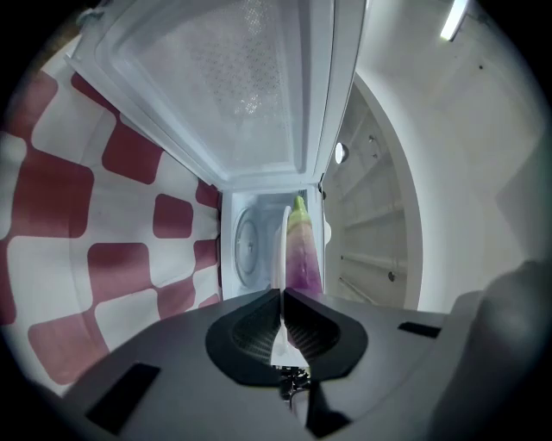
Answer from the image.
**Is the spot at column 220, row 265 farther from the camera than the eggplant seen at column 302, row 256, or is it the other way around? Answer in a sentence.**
Depth comparison of the spot at column 220, row 265 and the eggplant seen at column 302, row 256: the farther is the spot at column 220, row 265.

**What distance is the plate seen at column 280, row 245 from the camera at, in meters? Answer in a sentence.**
The camera sees the plate seen at column 280, row 245 at a depth of 0.126 meters.

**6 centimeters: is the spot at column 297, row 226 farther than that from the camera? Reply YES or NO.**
YES

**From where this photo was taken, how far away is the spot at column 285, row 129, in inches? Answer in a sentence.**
The spot at column 285, row 129 has a depth from the camera of 5.6 inches.

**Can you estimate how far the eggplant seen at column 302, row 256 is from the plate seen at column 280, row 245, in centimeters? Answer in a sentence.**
Taking depth into account, the plate seen at column 280, row 245 and the eggplant seen at column 302, row 256 are 2.7 centimeters apart.

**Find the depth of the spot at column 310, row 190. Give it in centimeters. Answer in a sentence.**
The spot at column 310, row 190 sits 27.7 centimeters from the camera.

